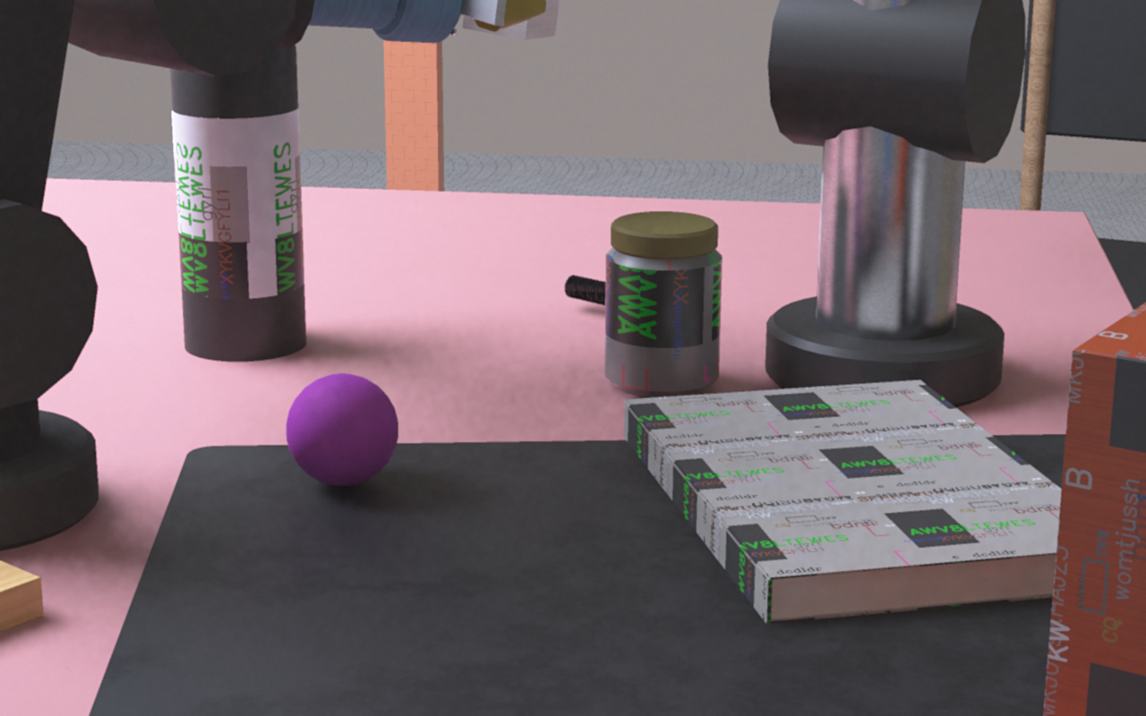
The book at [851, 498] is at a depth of 95.5 cm.
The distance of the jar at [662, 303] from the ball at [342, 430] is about 23.6 cm.
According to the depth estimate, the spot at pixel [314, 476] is 101.4 cm from the camera.
